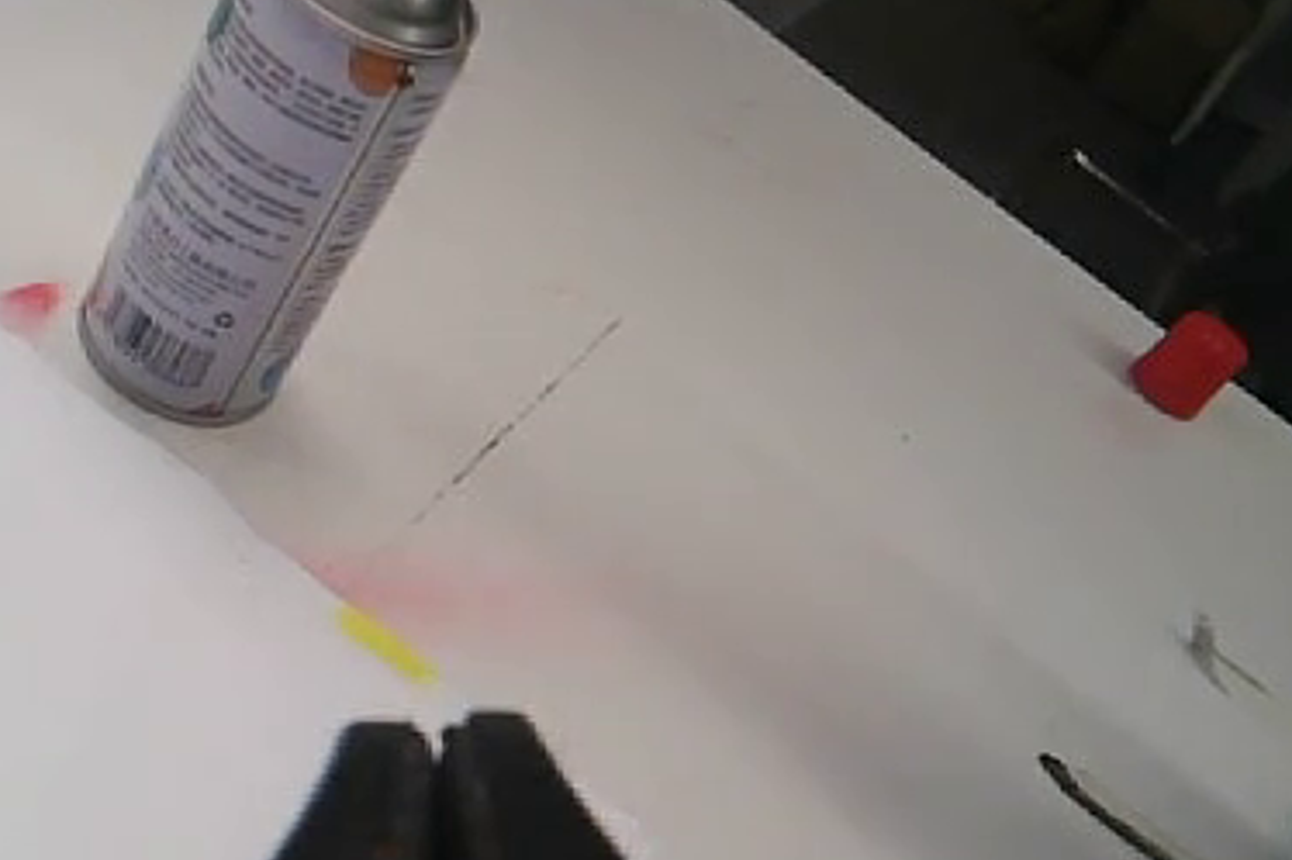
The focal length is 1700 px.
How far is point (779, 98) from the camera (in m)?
0.787
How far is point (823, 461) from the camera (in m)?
0.599
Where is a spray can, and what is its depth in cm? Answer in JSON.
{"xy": [274, 160], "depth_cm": 40.3}
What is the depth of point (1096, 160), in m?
3.173
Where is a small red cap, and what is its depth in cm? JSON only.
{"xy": [1186, 364], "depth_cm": 74.1}
